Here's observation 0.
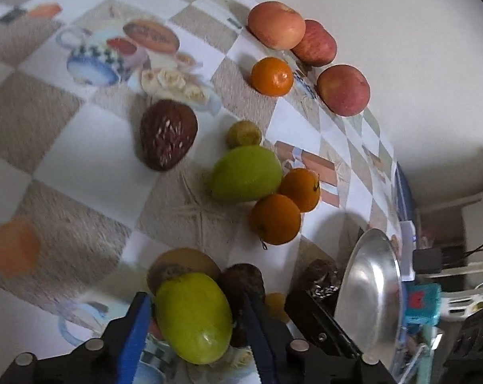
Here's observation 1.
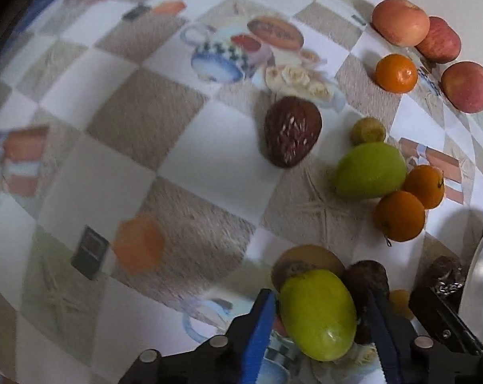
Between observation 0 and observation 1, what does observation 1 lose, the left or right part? right
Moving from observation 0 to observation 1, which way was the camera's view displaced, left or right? left
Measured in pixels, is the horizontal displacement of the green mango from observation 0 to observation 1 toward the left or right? right
